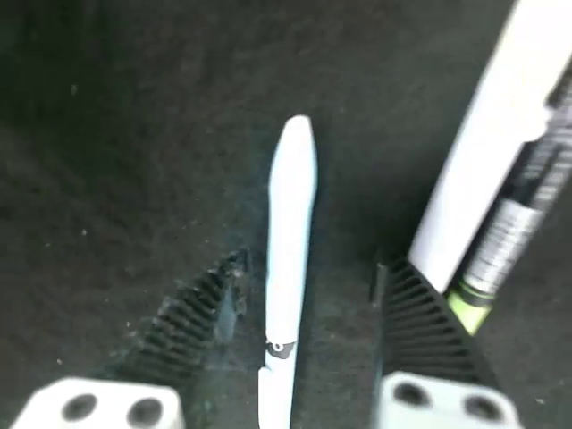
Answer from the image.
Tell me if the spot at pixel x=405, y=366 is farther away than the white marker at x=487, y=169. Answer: Nope.
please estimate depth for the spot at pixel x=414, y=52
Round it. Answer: 10 cm.
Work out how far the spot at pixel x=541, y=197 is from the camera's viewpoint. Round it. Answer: 12 cm.
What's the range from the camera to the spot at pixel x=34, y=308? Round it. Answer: 16 cm.
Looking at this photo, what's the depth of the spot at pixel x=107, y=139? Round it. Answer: 12 cm.
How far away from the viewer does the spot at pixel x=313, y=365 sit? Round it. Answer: 16 cm.
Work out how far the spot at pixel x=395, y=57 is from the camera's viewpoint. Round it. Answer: 10 cm.
